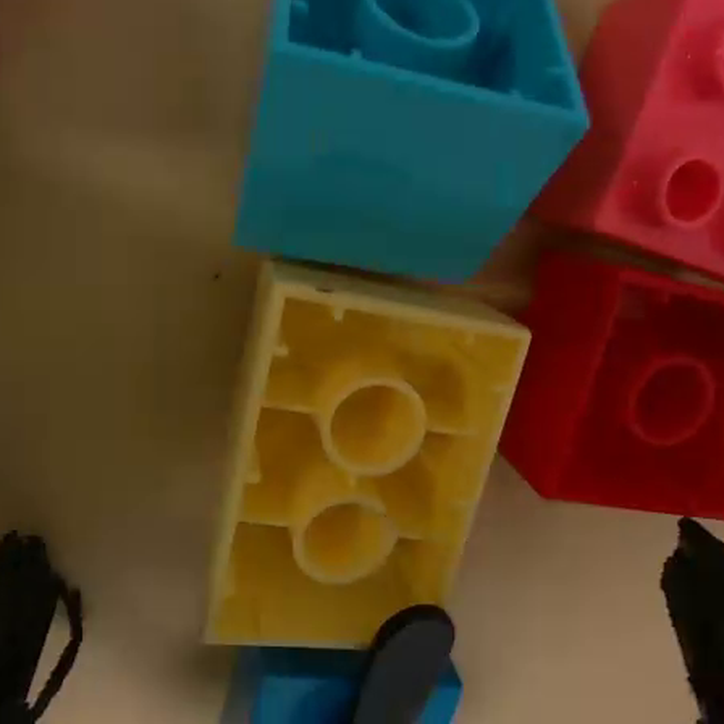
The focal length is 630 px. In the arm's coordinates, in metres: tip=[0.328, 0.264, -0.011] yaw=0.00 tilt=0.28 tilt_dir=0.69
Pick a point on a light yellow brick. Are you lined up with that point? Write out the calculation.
Light yellow brick: pixel (361, 451)
Going straight down, the gripper lands at: (351, 571)
Offset right in the picture: about 0.000 m
Offset up in the picture: about 0.022 m
Picture right, in the arm's axes = (cos(yaw), sin(yaw)) = (cos(0.00), sin(0.00)) = (1.000, 0.000)
Picture up, in the arm's axes = (-sin(yaw), cos(yaw)) = (0.000, 1.000)
Move = offset right * picture right + offset up * picture up = 0.000 * (1.000, 0.000) + 0.022 * (0.000, 1.000) = (0.000, 0.022) m
New position = tip + move = (0.328, 0.264) + (0.000, 0.022) = (0.328, 0.286) m
Length of the move = sqrt(0.000^2 + 0.022^2) = 0.022 m
Lined up (within 0.02 m)? 0.022 >= 0.02, so no
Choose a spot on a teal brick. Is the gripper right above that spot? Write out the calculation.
Teal brick: pixel (375, 193)
Going straight down, the gripper lands at: (351, 571)
Offset right in the picture: about 0.001 m
Offset up in the picture: about 0.055 m
Picture right, in the arm's axes = (cos(yaw), sin(yaw)) = (cos(0.00), sin(0.00)) = (1.000, 0.000)
Picture up, in the arm's axes = (-sin(yaw), cos(yaw)) = (0.000, 1.000)
Move = offset right * picture right + offset up * picture up = 0.001 * (1.000, 0.000) + 0.055 * (0.000, 1.000) = (0.001, 0.055) m
New position = tip + move = (0.328, 0.264) + (0.001, 0.055) = (0.329, 0.319) m
Length of the move = sqrt(0.001^2 + 0.055^2) = 0.055 m
Lined up (within 0.02 m)? 0.055 >= 0.02, so no
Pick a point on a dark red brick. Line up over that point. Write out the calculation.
Dark red brick: pixel (690, 401)
Going straight down, the gripper lands at: (351, 571)
Offset right in the picture: about 0.049 m
Offset up in the picture: about 0.025 m
Picture right, in the arm's axes = (cos(yaw), sin(yaw)) = (cos(0.00), sin(0.00)) = (1.000, 0.000)
Picture up, in the arm's axes = (-sin(yaw), cos(yaw)) = (0.000, 1.000)
Move = offset right * picture right + offset up * picture up = 0.049 * (1.000, 0.000) + 0.025 * (0.000, 1.000) = (0.049, 0.025) m
New position = tip + move = (0.328, 0.264) + (0.049, 0.025) = (0.377, 0.289) m
Length of the move = sqrt(0.049^2 + 0.025^2) = 0.055 m
Lined up before moving (within 0.02 m)? 0.055 >= 0.02, so no
